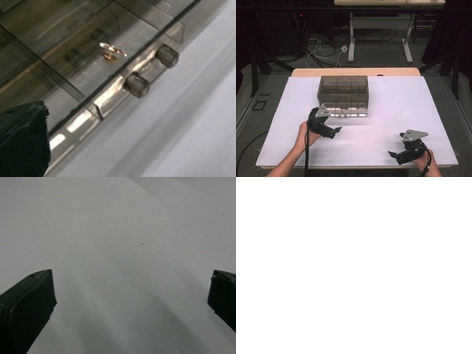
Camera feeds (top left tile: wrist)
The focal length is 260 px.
Please verify whether the lens is less than 20 centimetres from pixel <99, 91>. (yes/no) Answer: yes
Give the depth of pixel <157, 61> relative to the camera. No need to be exact. Answer: about 14 centimetres
Find the real distance, not the image one, between pixel <149, 109> and pixel <56, 98>. No need to be exact. Answer: about 7 centimetres
Who's closer to the camera, pixel <191, 121> or pixel <56, 98>? Answer: pixel <191, 121>
Tell me the distance between pixel <132, 164> and pixel <171, 107>. No need to be exact. Answer: about 5 centimetres
Measure the straight-line distance from pixel <191, 121> to pixel <99, 91>. No need to be exact. Answer: about 8 centimetres
Estimate how far from the lens pixel <149, 109> is. No need to be exact. Answer: about 18 centimetres
Range to pixel <171, 107>? No need to be exact. Answer: about 18 centimetres
